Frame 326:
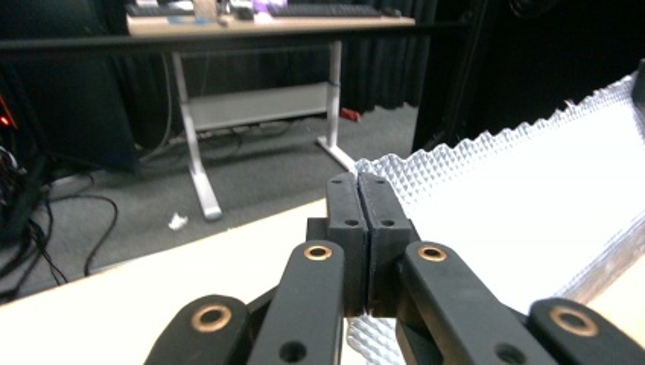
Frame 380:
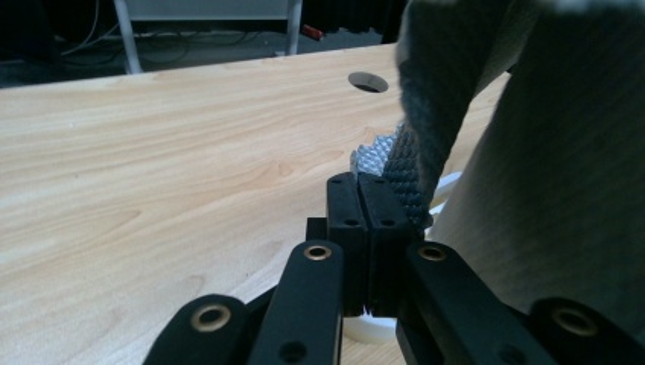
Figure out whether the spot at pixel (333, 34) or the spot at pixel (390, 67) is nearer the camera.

The spot at pixel (390, 67), by the look of it.

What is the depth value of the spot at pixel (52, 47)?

The spot at pixel (52, 47) sits about 3.6 ft away.

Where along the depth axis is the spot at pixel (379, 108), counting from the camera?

About 1.2 ft from the camera.

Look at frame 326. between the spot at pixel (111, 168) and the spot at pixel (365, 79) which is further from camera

My answer is the spot at pixel (365, 79).

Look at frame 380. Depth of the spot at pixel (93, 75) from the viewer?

Somewhere near 4.5 ft.

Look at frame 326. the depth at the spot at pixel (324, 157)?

About 6.0 ft from the camera.

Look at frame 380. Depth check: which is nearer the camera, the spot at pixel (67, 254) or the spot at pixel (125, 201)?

Should be the spot at pixel (67, 254).

